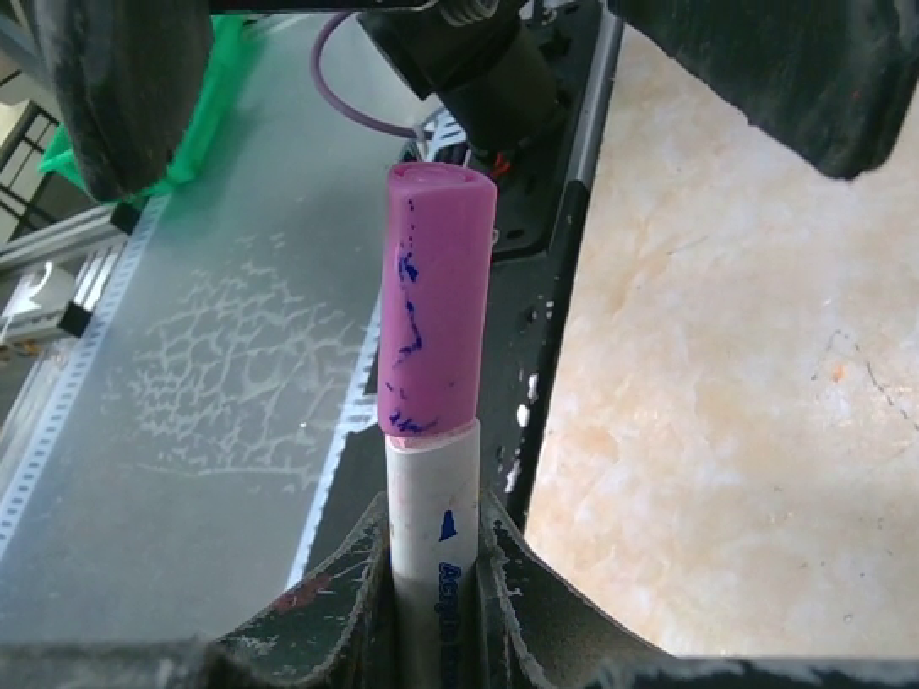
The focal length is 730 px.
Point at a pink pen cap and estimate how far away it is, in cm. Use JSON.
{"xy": [441, 195], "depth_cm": 7.4}
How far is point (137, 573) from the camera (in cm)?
47.2
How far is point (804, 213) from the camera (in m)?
0.32
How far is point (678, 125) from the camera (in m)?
0.39
